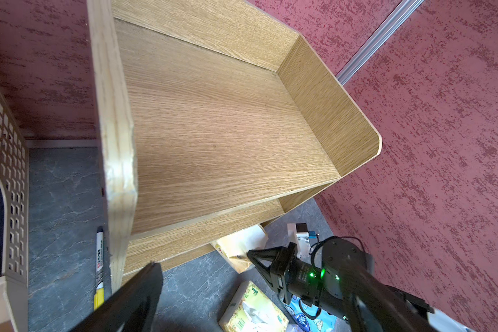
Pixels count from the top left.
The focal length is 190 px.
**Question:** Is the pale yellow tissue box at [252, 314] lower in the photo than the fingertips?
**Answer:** Yes.

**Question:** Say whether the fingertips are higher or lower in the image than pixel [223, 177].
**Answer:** Lower.

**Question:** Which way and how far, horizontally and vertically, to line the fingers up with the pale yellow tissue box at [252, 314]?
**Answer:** Right 0.2 cm, down 33.9 cm.

